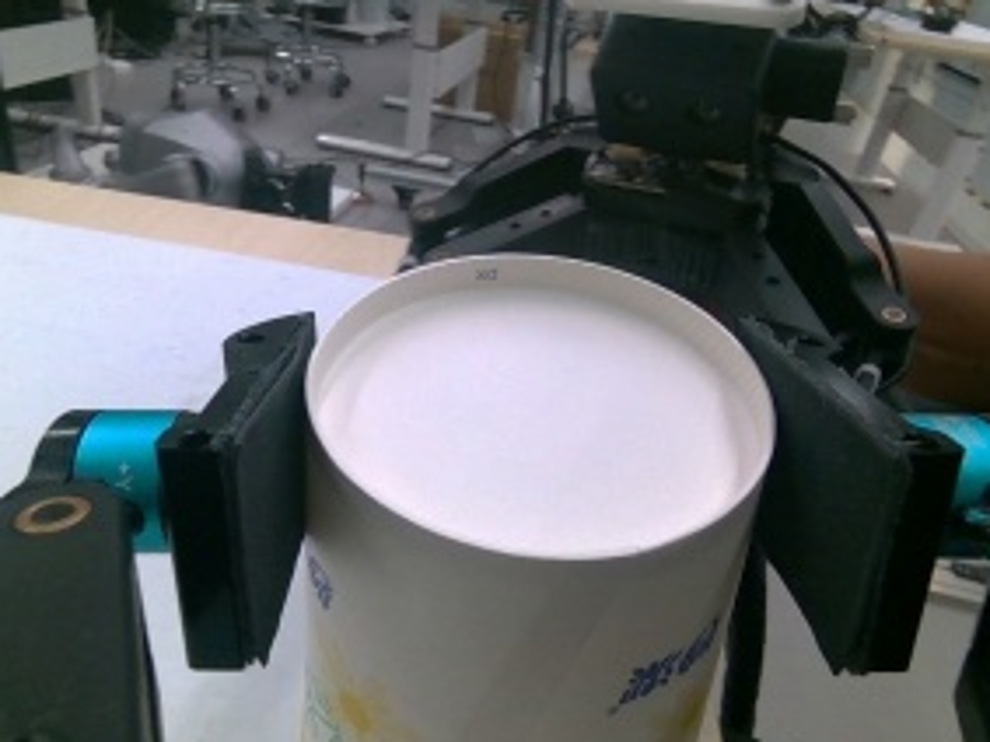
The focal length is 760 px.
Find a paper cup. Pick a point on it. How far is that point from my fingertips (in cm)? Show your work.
Where the fingertips would meet: at (519, 413), depth ~ 11.4 cm
Paper cup: at (540, 400), depth ~ 9.1 cm
Ahead = object depth - fingertip depth = 9.1 - 11.4 = -2.3 cm
Right of the fingertips ~ 0.1 cm
Down from the fingertips ~ -0.3 cm
Total distance = sqrt(ahead**2 + right**2 + down**2) = sqrt((-2.3)**2 + 0.1**2 + (-0.3)**2) = 2.3 cm
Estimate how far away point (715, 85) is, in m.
0.177
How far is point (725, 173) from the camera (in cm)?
20.0
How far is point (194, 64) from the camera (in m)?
3.438
